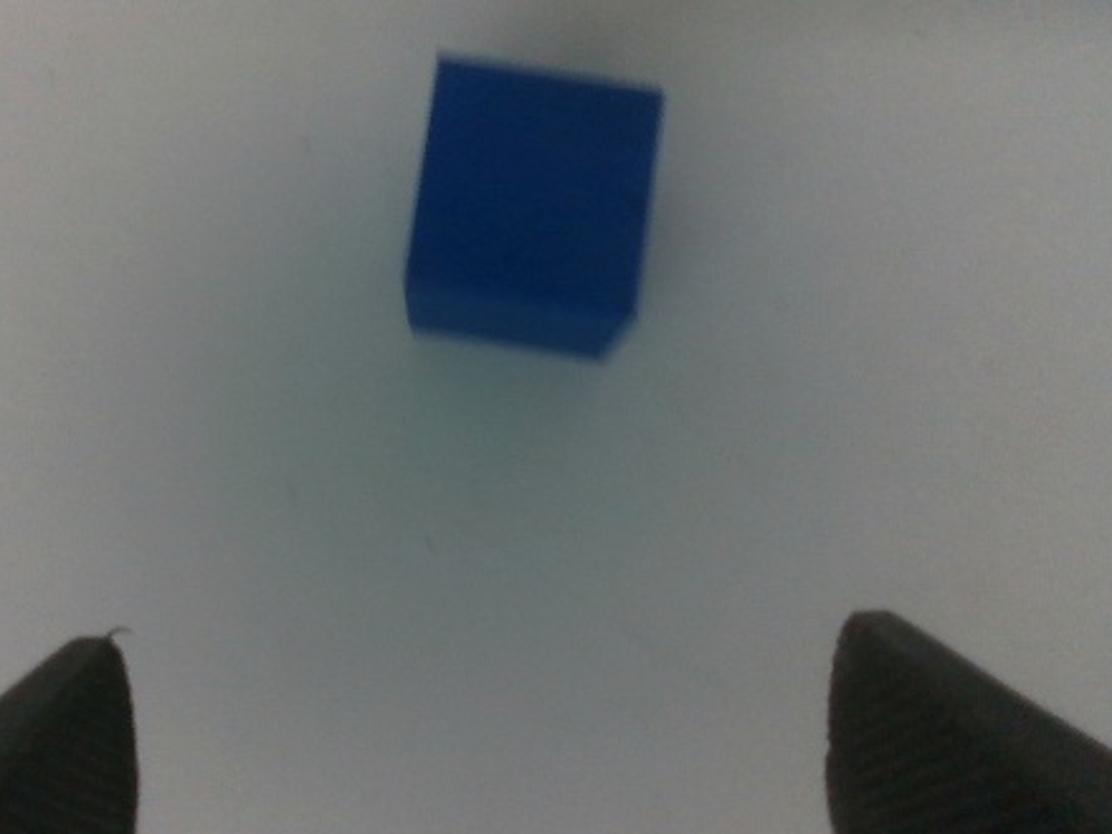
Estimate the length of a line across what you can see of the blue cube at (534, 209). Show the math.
Physical span ~ 4.8 cm
Edges: (416, 192), (646, 225)
Span in the image = sqrt((646 - 416)**2 + (225 - 192)**2) = 232 px
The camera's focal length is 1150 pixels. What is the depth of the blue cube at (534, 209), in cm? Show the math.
Distance = focal length * physical span / span in the image = 1150 * 4.8 / 232 = 23.8 cm
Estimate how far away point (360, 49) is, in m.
0.291
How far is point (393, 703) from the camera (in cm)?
27.4
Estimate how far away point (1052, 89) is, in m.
0.290
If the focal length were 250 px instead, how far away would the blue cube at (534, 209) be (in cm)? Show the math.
Distance = focal length * physical span / span in the image = 250 * 4.8 / 232 = 5.2 cm
